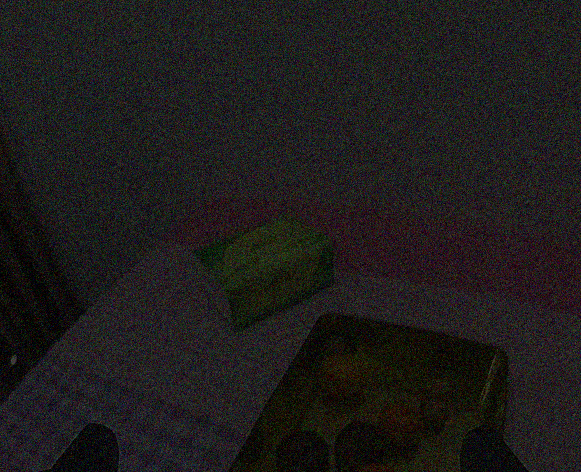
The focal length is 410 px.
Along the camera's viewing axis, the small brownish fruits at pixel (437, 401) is 29.6 centimeters out.
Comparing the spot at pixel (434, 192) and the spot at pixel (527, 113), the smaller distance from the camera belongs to the spot at pixel (527, 113).
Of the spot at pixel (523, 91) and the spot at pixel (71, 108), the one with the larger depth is the spot at pixel (71, 108).
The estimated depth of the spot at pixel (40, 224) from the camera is 105.2 centimeters.
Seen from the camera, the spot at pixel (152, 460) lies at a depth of 29.4 centimeters.
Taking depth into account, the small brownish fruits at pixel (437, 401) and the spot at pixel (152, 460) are 24.7 centimeters apart.
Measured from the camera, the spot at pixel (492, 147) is 48.6 centimeters away.
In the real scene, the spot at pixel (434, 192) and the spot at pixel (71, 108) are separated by 73.4 centimeters, point to point.
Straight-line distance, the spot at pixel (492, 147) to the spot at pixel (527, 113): 7.0 centimeters.
